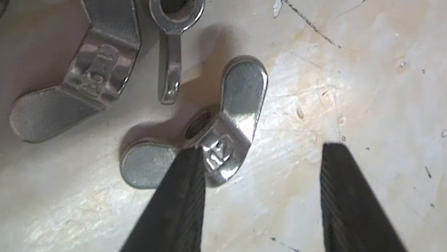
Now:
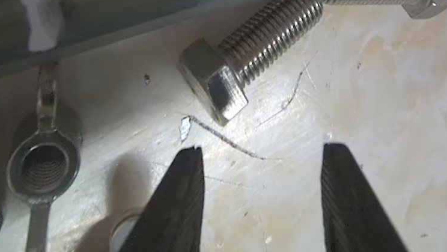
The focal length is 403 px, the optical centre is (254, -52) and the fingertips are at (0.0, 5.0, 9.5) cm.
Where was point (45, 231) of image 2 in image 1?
[178, 53]
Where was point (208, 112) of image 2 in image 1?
out of view
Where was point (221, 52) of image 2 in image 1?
out of view
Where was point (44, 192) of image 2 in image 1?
[177, 22]
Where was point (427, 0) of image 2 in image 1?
out of view
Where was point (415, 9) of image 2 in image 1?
out of view
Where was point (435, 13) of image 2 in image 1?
out of view
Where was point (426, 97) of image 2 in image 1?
out of view
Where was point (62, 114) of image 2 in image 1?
out of view
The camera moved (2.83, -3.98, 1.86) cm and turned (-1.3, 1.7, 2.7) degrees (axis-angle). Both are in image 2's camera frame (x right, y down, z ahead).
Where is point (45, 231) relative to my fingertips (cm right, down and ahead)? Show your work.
In image 1: (178, 53)
Lens distortion: small
With the camera's turn undone = (178, 53) rotated by (1.3, -1.7, -2.7) degrees = (171, 48)
Parallax in y = 48 − 231 = -183 px
Pixels from centre = 48 − (-52) = 100 px
Depth = (focal length × move down − pixels from centre × move ahead) / parallax = (403 × (-3.98) − 100 × 1.86) / (-183) = (-1603.94 − 186) / (-183) = -1789.94 / (-183) = 9.8 cm
Right of the camera ≈ -5.1 cm
Down from the camera ≈ 6.5 cm
From the fingertips = (right, down, depth) − fingertips = (-5.1, 6.5, 9.8) − (0.0, 5.0, 9.5) = (-5.1, 1.5, 0.3) cm
Would closing now pinch that exact spot? no
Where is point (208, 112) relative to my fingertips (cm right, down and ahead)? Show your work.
In image 1: out of view, so can't triangulate
Depth by eye ≈ 13.8 cm
Right of the camera ≈ -1.6 cm
Down from the camera ≈ 5.3 cm
From the fingertips = (right, down, depth) − fingertips = (-1.6, 5.3, 13.8) − (0.0, 5.0, 9.5) = (-1.6, 0.3, 4.3) cm
Would closing now pinch that exact spot? no
